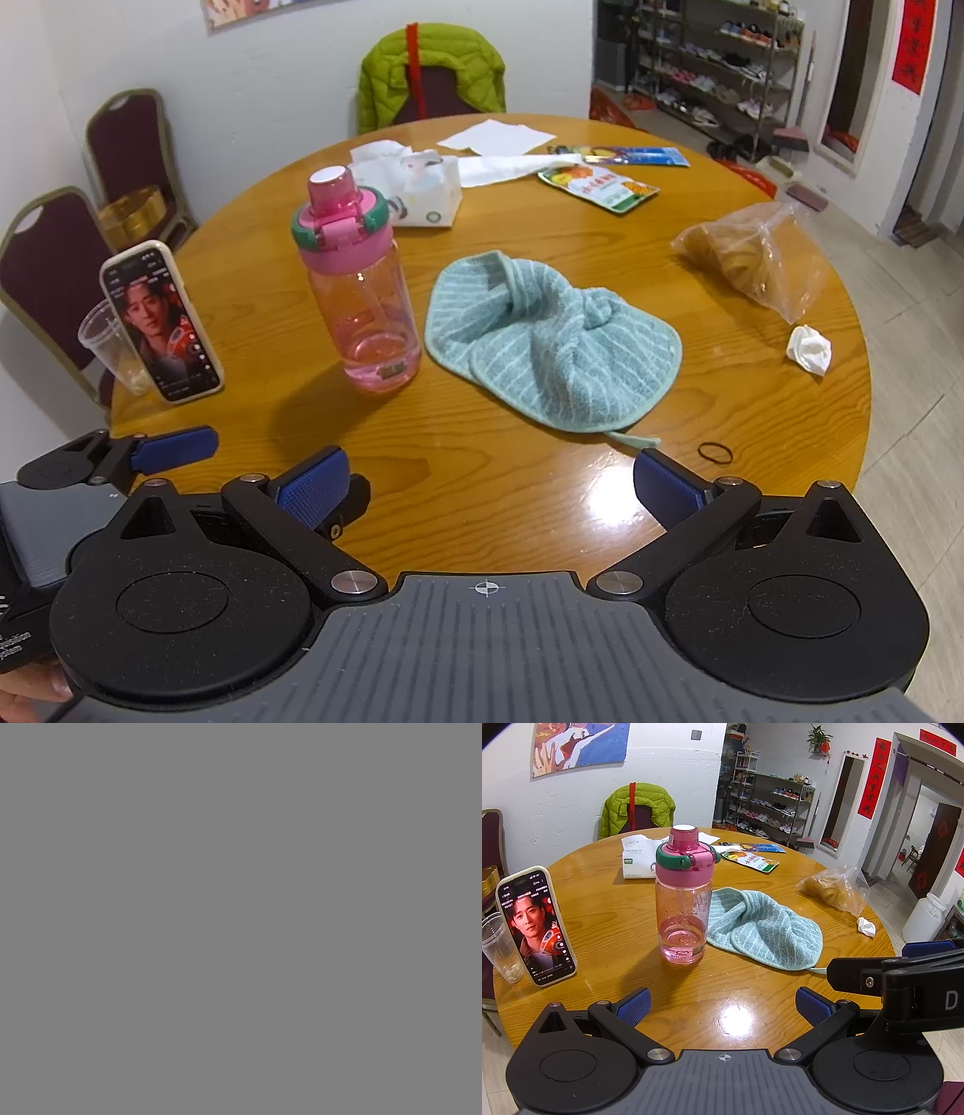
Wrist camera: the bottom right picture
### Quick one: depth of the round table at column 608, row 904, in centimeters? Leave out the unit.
41.5

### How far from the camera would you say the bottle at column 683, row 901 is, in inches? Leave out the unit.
10.3

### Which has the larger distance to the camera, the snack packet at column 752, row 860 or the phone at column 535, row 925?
snack packet

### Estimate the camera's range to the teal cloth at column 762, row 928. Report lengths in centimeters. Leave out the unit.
39.1

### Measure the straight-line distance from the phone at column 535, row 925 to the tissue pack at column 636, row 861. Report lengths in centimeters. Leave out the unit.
30.0

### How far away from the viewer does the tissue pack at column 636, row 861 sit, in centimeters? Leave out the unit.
46.6

